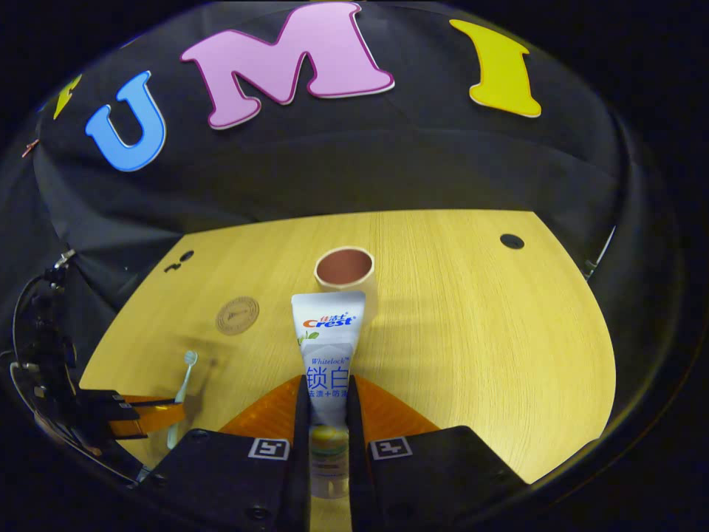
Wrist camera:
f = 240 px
* **measured depth of the white toothpaste tube at (328, 333):** 5.4 in
* **estimated depth of the surface at (311, 236):** 21.1 in
* **d(the surface at (311, 236), the surface at (434, 386)):** 16.9 in
* **closer to viewer the surface at (450, 437) vs the surface at (318, 392):** the surface at (450, 437)
* **camera range gap the surface at (388, 194) over the surface at (221, 369):** 9.0 in
* **the surface at (393, 210) or the surface at (434, 386) farther away:** the surface at (393, 210)
* **the white toothpaste tube at (328, 333) → the surface at (450, 437) length:** 3.8 in
